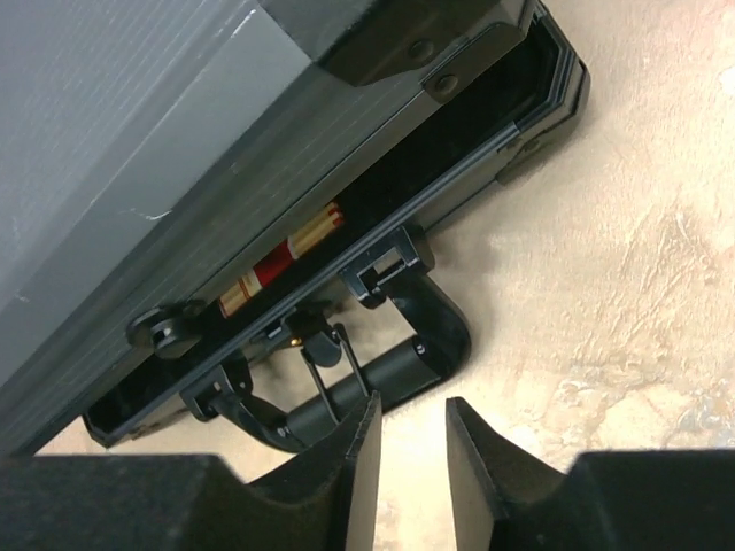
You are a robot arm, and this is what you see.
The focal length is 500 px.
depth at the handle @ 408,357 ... 0.220 metres
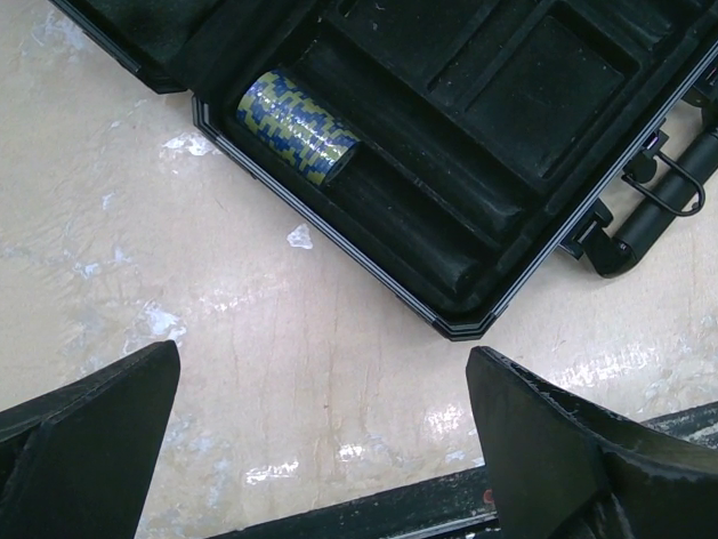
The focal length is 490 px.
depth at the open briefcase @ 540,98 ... 0.323 metres
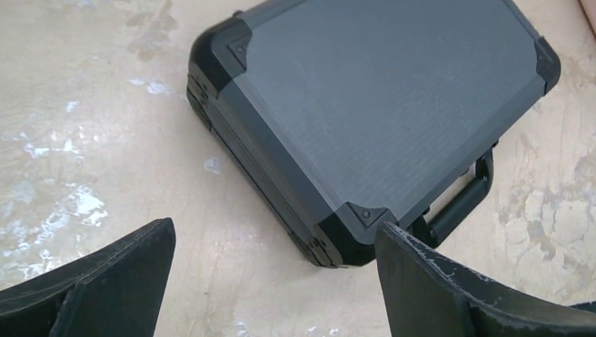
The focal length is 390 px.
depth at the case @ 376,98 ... 0.316 metres
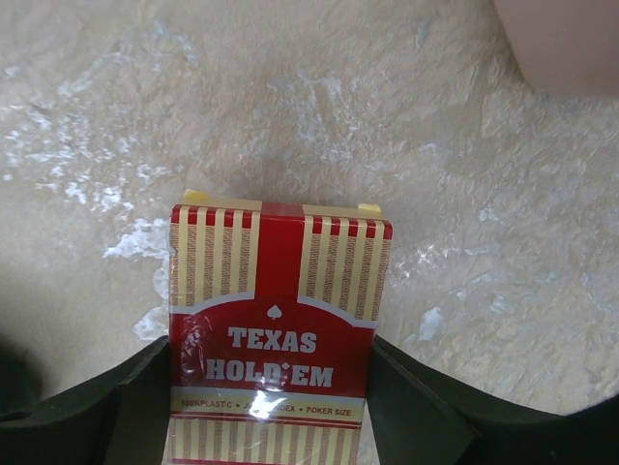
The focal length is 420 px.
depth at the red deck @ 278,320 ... 0.122 metres
